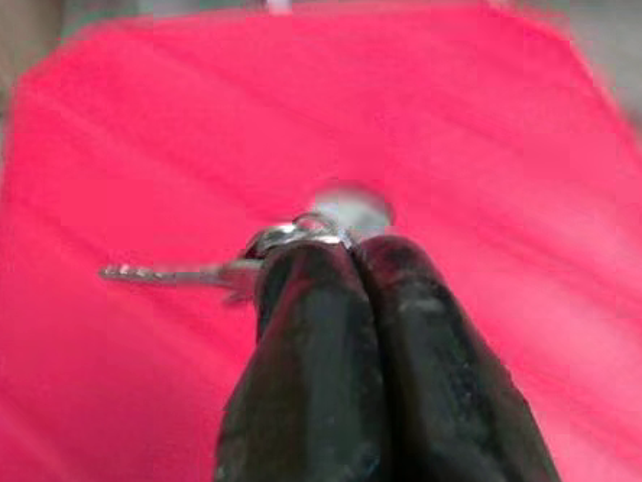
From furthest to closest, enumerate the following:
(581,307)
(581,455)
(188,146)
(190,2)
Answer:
(190,2), (188,146), (581,307), (581,455)

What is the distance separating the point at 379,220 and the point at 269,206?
0.041 metres

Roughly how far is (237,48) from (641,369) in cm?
19.9

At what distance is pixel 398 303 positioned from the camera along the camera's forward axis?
68 millimetres

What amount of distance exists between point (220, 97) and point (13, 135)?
8.5cm

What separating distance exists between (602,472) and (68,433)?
15.1cm

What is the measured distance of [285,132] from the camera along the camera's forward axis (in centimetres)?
22.9

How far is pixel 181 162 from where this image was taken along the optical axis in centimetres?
22.6

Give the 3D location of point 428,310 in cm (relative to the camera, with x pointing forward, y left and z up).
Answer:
(6.6, -1.2, -0.8)

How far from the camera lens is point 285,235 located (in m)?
0.106

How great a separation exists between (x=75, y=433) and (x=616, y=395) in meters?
0.159

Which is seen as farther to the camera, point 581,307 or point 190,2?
point 190,2

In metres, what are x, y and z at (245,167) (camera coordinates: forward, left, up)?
(0.222, 0.029, 0.028)

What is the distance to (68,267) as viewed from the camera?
0.660 ft

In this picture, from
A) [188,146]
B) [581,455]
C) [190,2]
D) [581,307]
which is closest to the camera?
[581,455]

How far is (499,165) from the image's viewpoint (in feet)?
0.727

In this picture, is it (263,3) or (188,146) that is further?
(263,3)

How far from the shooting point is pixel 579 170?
22.1 centimetres

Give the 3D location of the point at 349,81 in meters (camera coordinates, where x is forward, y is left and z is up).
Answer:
(0.243, -0.012, 0.067)

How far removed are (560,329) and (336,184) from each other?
9.2cm

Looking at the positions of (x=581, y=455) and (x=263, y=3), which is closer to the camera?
(x=581, y=455)

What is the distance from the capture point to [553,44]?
0.266m

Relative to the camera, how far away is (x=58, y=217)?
214 mm
